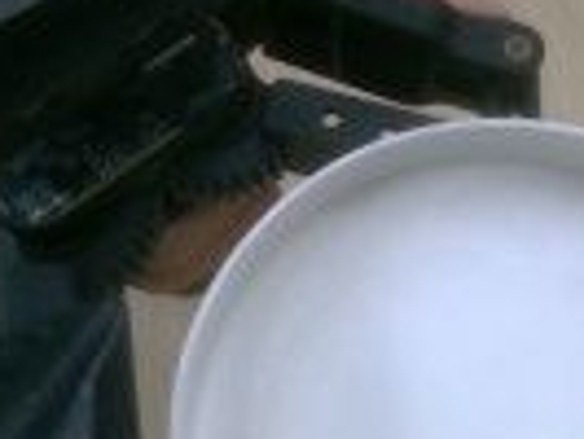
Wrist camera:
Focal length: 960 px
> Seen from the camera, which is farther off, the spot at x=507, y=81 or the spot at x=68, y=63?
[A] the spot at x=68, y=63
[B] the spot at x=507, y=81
B
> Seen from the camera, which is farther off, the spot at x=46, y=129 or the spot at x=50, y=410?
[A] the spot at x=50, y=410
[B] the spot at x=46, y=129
B
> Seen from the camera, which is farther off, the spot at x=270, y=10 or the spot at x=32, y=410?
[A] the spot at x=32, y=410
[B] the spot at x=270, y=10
B
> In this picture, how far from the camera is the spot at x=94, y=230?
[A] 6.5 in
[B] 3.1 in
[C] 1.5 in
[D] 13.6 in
A
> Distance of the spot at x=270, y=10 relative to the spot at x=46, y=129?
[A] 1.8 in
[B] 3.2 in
A
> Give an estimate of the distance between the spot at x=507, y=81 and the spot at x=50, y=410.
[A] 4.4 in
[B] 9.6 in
A
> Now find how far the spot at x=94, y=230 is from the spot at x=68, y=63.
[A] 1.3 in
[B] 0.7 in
A
